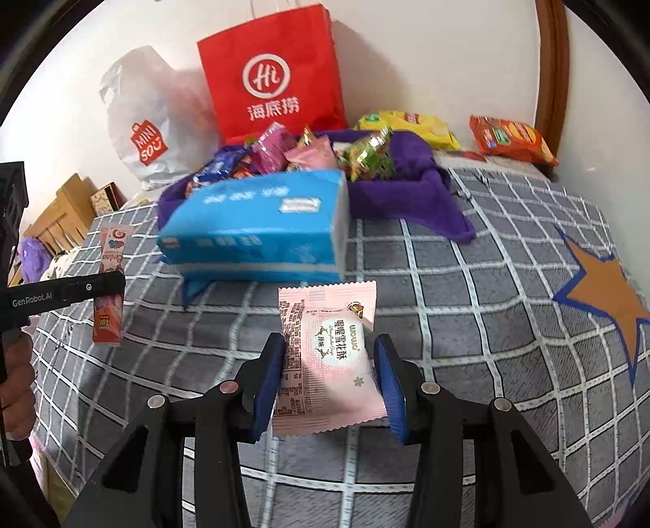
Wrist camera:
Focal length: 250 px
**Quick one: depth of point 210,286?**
0.203 metres

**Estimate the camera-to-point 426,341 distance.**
0.147 metres

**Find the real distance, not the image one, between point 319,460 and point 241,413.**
0.069 metres

